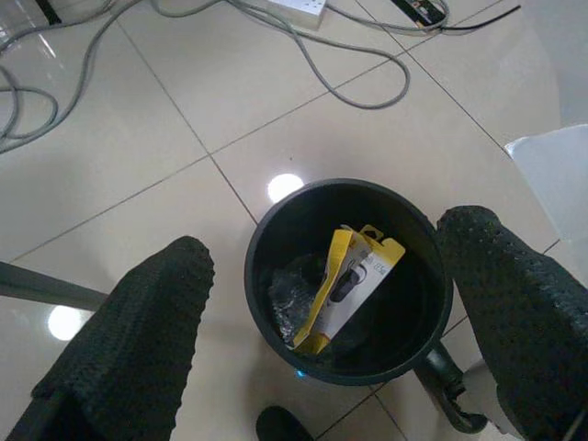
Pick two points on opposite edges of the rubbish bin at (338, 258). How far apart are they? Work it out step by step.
Actual span ~ 25.0 cm
Opposite edges: (313, 184), (380, 381)
Span in the image = sqrt((380 - 313)**2 + (381 - 184)**2) = 208 px
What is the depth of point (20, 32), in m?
0.875
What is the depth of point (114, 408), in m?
0.058
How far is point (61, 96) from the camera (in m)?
0.827
